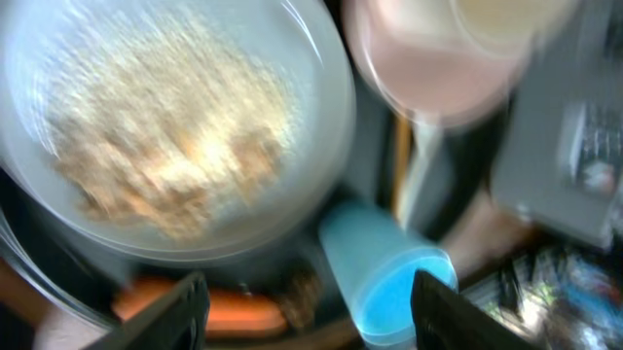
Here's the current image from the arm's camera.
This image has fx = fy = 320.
Could you tell me how far apart the spot at (346, 295) and the spot at (148, 235) really are in m? Digits only. Answer: 0.137
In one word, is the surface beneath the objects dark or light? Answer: Dark
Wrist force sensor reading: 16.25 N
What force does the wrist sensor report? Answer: 16.25 N
In three-dimensional space, how far apart are the spot at (281, 237) and the spot located at (311, 108) in m? Digits only. Answer: 0.108
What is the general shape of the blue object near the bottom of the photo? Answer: Roughly cylindrical
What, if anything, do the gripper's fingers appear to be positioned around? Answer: A blue object
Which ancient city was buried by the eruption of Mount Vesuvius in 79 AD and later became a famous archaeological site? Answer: The ancient city was Pompeii, which lay near present-day Naples in Italy.
